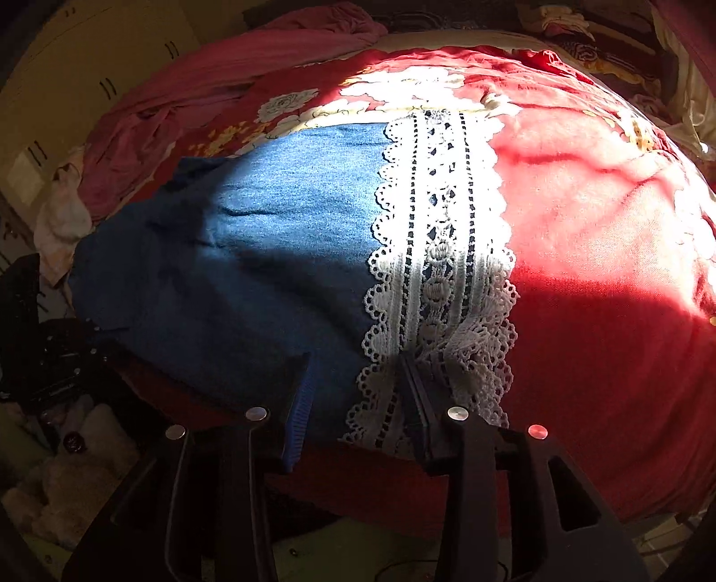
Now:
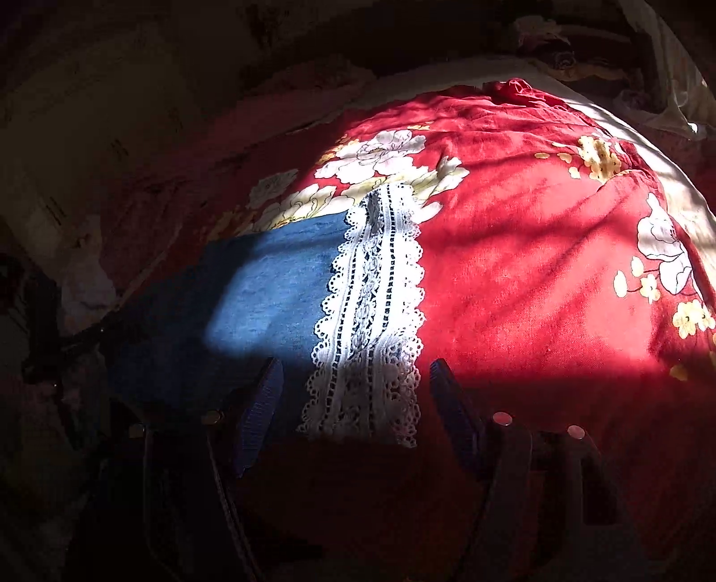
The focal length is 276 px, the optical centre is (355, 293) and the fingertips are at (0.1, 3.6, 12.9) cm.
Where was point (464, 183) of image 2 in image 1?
[521, 115]
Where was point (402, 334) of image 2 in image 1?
[492, 237]
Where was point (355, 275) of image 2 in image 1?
[417, 167]
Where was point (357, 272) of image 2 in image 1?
[420, 164]
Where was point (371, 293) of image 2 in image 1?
[446, 188]
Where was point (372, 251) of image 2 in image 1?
[438, 147]
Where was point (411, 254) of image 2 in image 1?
[486, 158]
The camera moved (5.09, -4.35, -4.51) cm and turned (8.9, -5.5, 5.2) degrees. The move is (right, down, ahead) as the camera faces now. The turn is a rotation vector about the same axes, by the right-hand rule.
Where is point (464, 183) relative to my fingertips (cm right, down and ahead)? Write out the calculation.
Same point in image 1: (521, 115)
Lens distortion: too large to triangulate
Depth by eye ≈ 23.0 cm
Right of the camera ≈ 10.3 cm
Down from the camera ≈ -10.4 cm
From the fingertips = (right, down, depth) - fingertips = (10.3, -10.4, 23.0) - (0.1, 3.6, 12.9) = (10.2, -14.0, 10.1) cm
Would closing now pinch that exact spot? no
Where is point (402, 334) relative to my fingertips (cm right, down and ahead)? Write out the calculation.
Same point in image 1: (492, 237)
Lens distortion: too large to triangulate
Depth by eye ≈ 16.0 cm
Right of the camera = (x - centre x) · depth / focal length = (402 - 355) · 16.0 / 276 = 2.7 cm
Down from the camera = (y - centre y) · depth / focal length = (334 - 293) · 16.0 / 276 = 2.4 cm
From the fingertips = (right, down, depth) - fingertips = (2.7, 2.4, 16.0) - (0.1, 3.6, 12.9) = (2.6, -1.2, 3.1) cm
Would closing now pinch that exact spot? no
